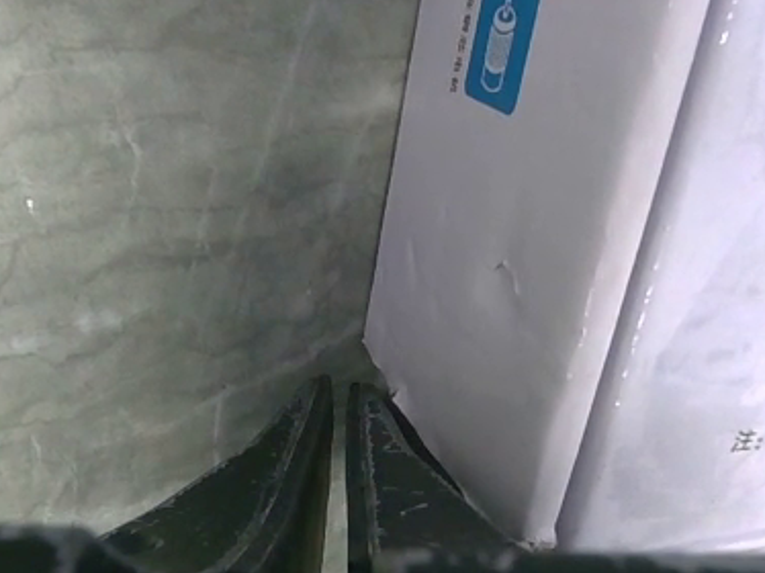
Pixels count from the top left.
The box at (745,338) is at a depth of 93mm.
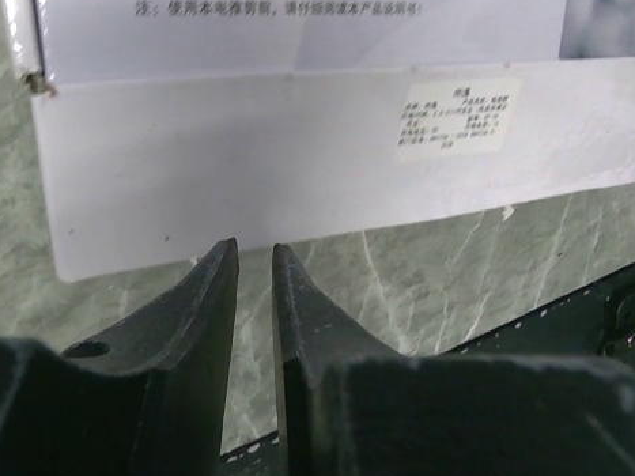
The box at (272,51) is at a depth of 148mm.
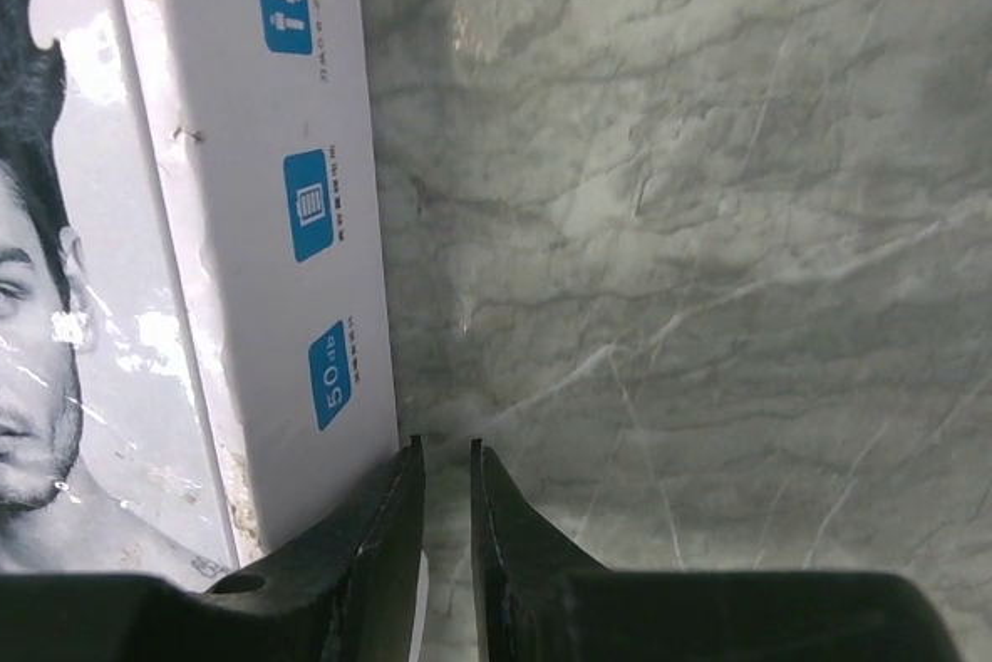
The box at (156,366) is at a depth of 106mm.
